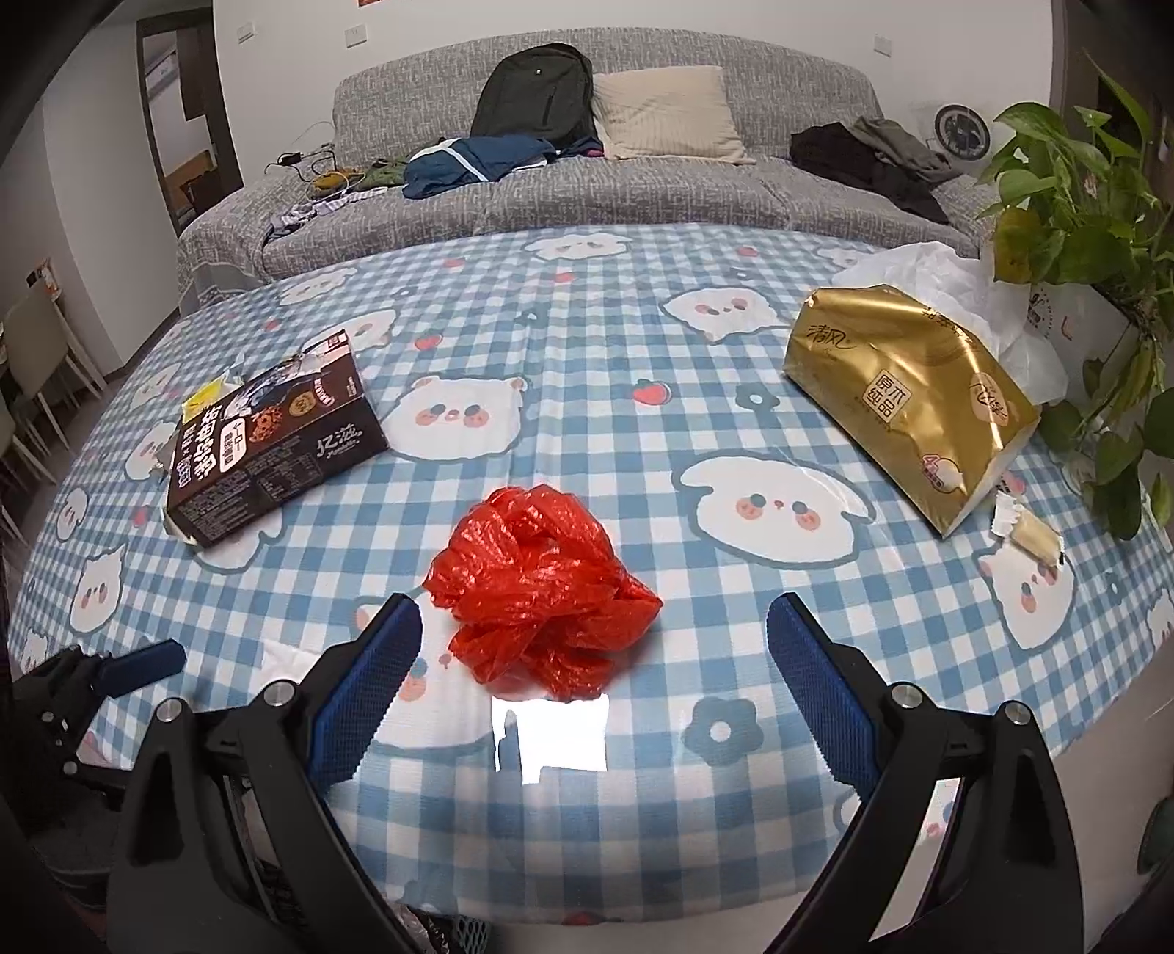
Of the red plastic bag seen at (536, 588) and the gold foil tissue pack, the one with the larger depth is the gold foil tissue pack.
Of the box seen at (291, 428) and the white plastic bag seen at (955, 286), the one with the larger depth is the white plastic bag.
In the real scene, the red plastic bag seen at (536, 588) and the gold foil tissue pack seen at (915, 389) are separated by 8.8 inches, point to point.
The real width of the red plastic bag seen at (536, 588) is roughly 3.2 inches.
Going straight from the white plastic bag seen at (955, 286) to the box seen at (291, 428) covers 20.6 inches.
